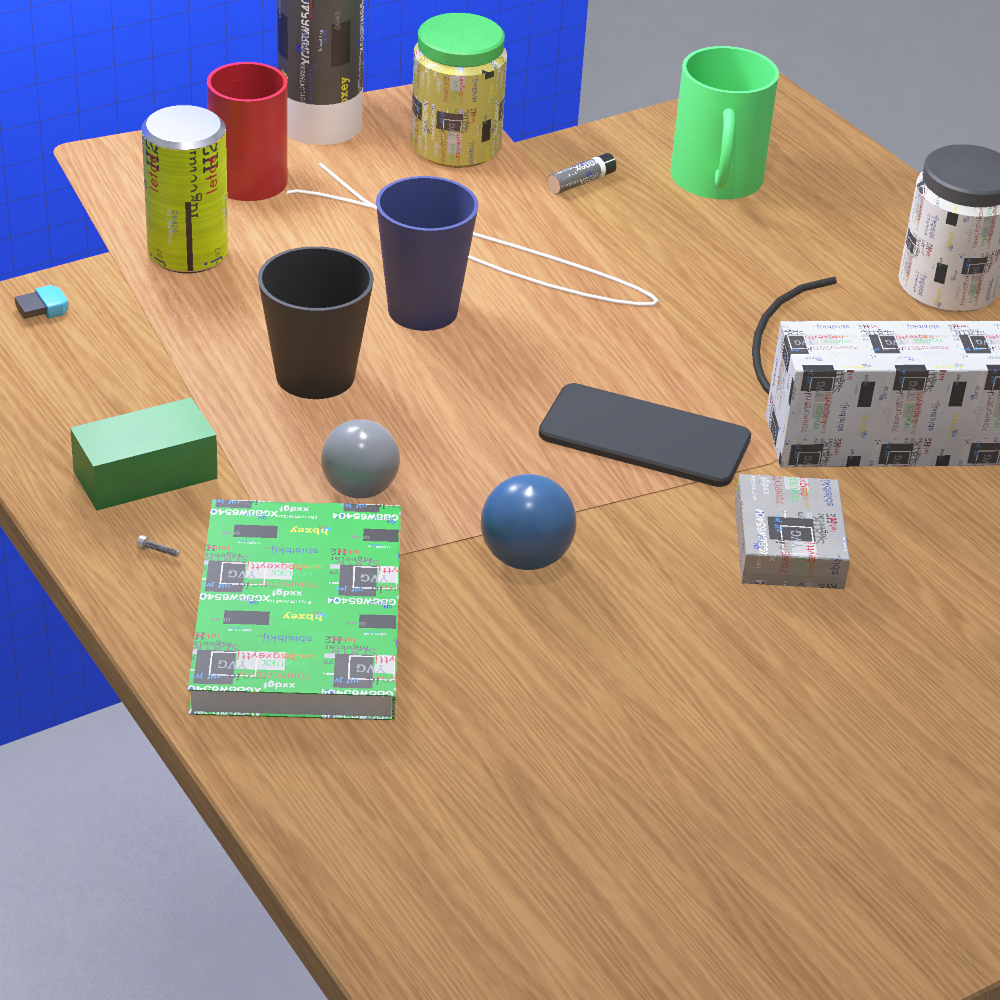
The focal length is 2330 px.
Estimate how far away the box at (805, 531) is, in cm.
164.0
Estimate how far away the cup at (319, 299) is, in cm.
175.9
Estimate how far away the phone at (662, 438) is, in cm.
177.4
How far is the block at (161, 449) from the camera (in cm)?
167.6
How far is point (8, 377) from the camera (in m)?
1.77
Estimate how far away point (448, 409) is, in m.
1.76
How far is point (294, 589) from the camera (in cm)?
156.2
